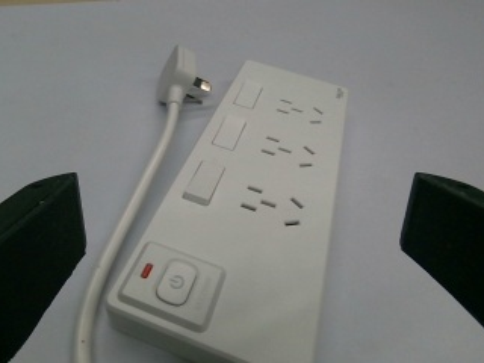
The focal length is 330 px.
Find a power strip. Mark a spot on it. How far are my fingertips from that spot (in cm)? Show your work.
Where the fingertips would meet: pixel (250, 187), depth ≈ 11.2 cm
Power strip: pixel (256, 220), depth ≈ 16.4 cm
Ahead = object depth - fingertip depth = 16.4 - 11.2 = 5.2 cm
Right of the fingertips ≈ 0.8 cm
Down from the fingertips ≈ 1.7 cm
Distance = √(ahead² + right² + down²) = √(5.2² + 0.8² + 1.7²) = 5.5 cm
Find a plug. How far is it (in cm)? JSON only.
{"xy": [183, 74], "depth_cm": 23.0}
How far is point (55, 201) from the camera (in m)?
0.08
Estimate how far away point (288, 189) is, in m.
0.18
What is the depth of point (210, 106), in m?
0.26
